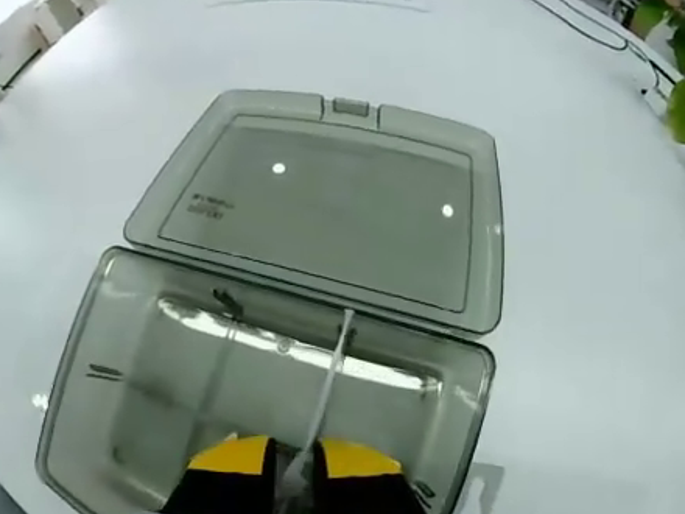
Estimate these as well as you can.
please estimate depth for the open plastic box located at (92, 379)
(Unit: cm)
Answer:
11.0cm, roughly.
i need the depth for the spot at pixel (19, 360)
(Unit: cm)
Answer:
Estimated at 13.6cm.
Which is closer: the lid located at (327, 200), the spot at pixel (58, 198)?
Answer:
Pretty sure it's the lid located at (327, 200).
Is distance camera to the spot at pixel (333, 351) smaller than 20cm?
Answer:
yes
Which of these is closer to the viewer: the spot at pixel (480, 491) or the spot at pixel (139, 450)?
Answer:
The spot at pixel (480, 491).
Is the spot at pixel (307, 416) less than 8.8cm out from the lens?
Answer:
no
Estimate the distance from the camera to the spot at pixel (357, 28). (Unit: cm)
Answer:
I'd estimate 27.1cm.
